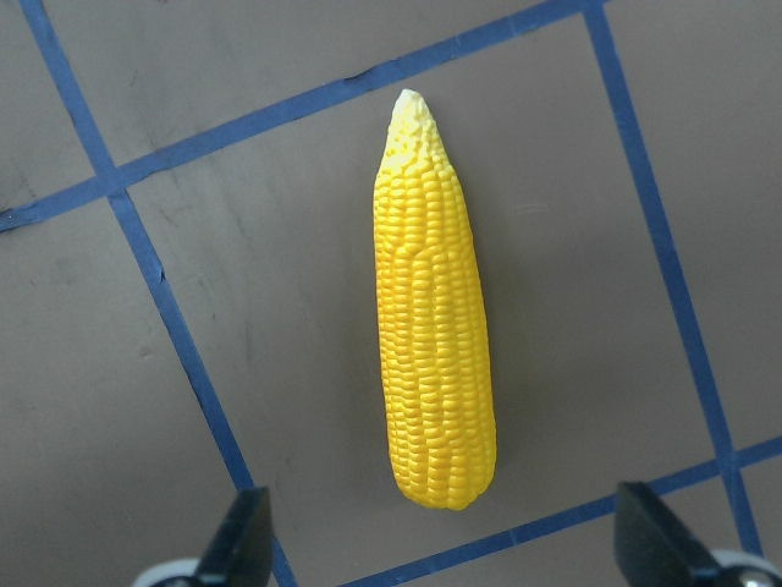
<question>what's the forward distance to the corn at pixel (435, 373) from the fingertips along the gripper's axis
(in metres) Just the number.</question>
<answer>0.08</answer>
